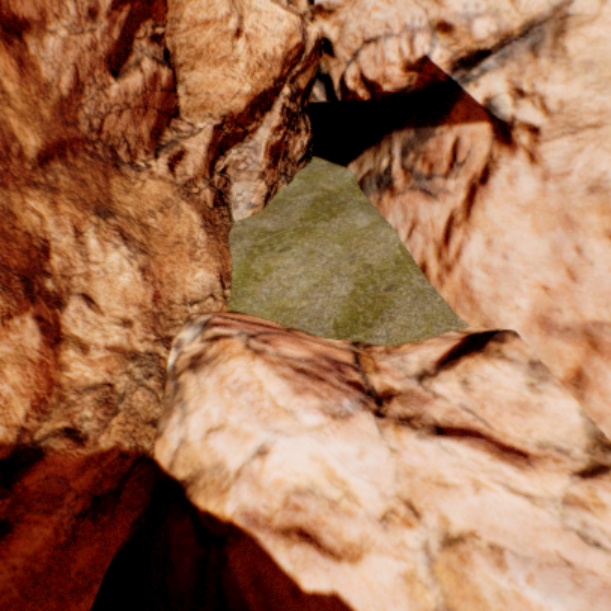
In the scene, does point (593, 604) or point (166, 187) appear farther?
point (166, 187)

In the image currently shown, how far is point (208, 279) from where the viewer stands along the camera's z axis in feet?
36.5

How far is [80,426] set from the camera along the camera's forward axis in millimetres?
6813

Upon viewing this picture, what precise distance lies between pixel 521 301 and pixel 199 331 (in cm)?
649

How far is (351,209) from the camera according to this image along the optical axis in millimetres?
14555

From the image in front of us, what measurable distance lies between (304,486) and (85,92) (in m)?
7.42

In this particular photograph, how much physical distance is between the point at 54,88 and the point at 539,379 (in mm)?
9837

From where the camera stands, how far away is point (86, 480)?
6522mm

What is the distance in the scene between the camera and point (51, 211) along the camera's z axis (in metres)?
7.06

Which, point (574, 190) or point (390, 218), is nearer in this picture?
point (574, 190)

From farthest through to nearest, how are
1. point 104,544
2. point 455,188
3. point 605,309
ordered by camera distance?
point 455,188 > point 605,309 > point 104,544

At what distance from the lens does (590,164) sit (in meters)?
8.45

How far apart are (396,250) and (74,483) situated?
922 centimetres

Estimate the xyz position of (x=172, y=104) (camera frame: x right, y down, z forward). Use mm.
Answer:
(-3064, -4693, 10947)

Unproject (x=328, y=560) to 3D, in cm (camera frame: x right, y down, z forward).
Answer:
(33, 336, 672)

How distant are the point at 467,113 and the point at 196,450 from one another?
922cm

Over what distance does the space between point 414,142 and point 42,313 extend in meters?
10.1

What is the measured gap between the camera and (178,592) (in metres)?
6.75

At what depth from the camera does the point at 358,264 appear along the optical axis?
1256 centimetres

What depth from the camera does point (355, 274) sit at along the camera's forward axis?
484 inches

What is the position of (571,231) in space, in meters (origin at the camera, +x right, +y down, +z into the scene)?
(4.98, -1.42, 8.71)

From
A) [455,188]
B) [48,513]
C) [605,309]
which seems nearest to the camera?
[48,513]

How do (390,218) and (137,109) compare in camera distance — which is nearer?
(137,109)
